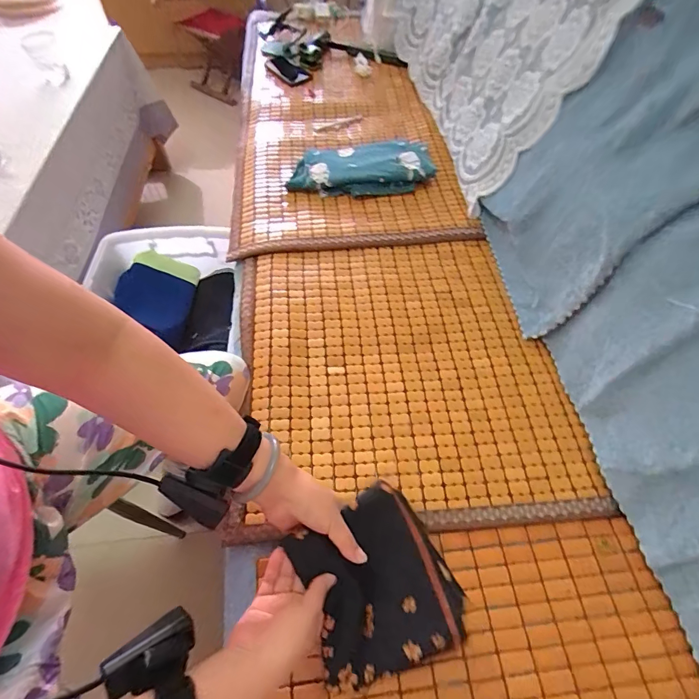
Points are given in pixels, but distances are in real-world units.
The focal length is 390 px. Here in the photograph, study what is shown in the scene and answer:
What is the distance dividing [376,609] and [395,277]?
0.509 meters

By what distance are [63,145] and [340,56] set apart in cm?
78.1

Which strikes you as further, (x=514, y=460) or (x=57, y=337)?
(x=514, y=460)

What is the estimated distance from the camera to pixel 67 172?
0.965m

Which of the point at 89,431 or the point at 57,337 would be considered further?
the point at 89,431

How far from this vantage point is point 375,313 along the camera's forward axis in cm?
67.8

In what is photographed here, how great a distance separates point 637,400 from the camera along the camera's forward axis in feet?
1.636

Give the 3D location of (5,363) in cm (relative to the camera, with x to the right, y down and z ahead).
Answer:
(-24.4, 1.0, 28.0)

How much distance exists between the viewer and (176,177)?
1541 mm

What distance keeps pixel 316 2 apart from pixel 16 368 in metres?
1.468

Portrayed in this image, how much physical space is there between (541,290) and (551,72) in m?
0.375

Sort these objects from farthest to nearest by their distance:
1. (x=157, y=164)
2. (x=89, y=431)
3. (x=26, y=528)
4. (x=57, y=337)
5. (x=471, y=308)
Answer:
(x=157, y=164) > (x=471, y=308) > (x=89, y=431) > (x=26, y=528) > (x=57, y=337)

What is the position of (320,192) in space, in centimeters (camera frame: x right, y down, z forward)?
(-6.2, -33.5, 84.1)

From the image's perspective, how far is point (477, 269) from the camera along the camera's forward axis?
73.8 cm

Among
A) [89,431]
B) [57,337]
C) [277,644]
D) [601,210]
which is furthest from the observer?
[601,210]

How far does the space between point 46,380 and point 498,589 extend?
52.3 cm

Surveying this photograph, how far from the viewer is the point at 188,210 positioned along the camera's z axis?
1.641 metres

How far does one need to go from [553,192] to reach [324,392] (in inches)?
19.19

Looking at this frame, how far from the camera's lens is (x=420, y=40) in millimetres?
1004

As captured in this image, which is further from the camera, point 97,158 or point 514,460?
point 97,158

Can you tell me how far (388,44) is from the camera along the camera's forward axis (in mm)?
1076

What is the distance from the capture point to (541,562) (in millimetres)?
495

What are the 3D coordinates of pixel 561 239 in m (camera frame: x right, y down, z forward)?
(0.336, -0.174, 0.627)
